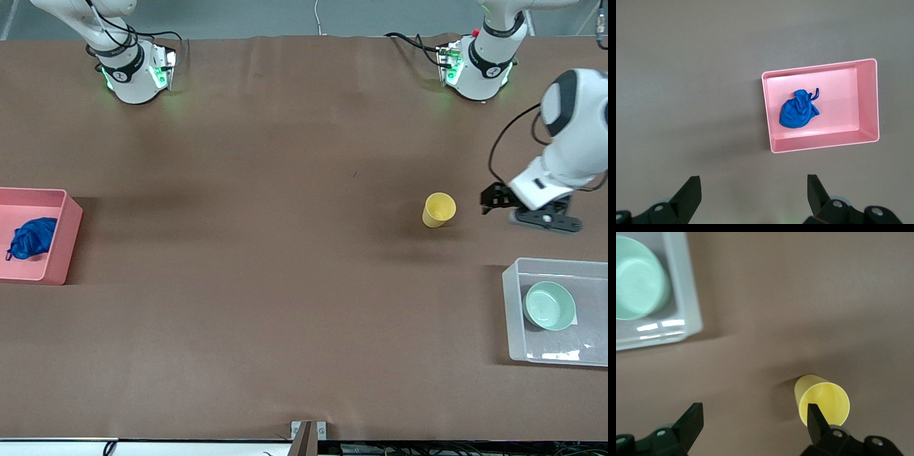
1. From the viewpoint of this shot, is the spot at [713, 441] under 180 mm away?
no
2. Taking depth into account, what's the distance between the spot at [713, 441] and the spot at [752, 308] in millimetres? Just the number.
264
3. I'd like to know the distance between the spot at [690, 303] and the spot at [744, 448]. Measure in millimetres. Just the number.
292
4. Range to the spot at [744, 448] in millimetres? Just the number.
350
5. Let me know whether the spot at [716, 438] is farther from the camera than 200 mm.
yes
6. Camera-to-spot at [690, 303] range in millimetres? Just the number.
315
